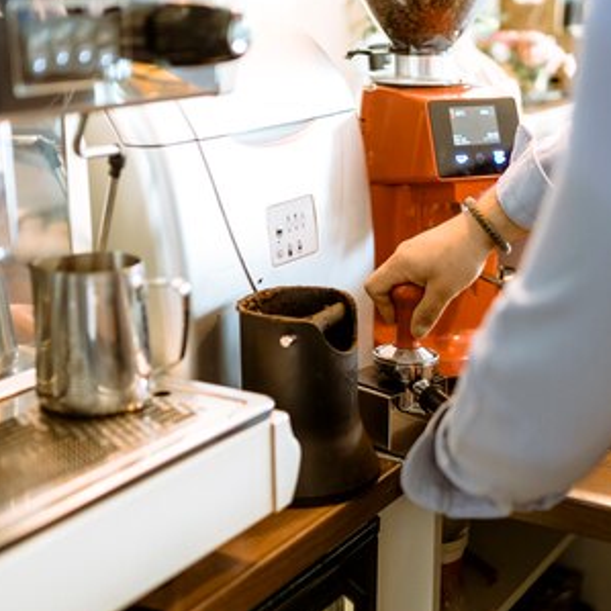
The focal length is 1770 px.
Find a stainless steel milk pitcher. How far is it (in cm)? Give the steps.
Location: (97, 332)
Opposite edges: (97, 415), (99, 252)
Span in pixels = sqrt((99 - 97)^2 + (415 - 252)^2) = 163 px
Actual span: about 11.5 cm
Depth = focal length * actual span / span in pixels = 1770 * 11.5 / 163 = 124.9 cm
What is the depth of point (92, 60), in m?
1.136
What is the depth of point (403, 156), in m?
1.611
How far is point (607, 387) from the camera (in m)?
1.052
